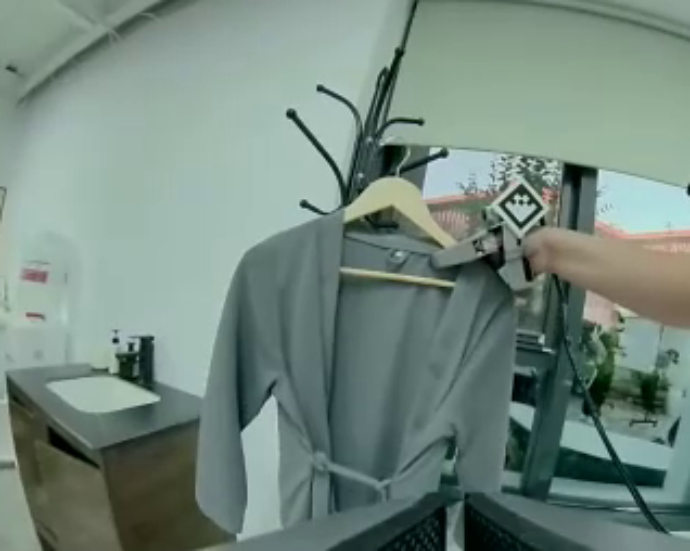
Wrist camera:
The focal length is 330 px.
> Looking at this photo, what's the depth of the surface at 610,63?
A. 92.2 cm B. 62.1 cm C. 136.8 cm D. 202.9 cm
A
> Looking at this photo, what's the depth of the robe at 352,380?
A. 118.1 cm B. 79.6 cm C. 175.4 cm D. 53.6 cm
D
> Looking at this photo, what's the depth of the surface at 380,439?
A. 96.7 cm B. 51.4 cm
B
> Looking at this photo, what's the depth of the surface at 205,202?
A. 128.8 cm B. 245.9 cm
A
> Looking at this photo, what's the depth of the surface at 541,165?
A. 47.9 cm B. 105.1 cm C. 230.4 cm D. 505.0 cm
B
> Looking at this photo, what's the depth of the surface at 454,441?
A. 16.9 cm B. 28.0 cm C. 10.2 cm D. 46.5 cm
D
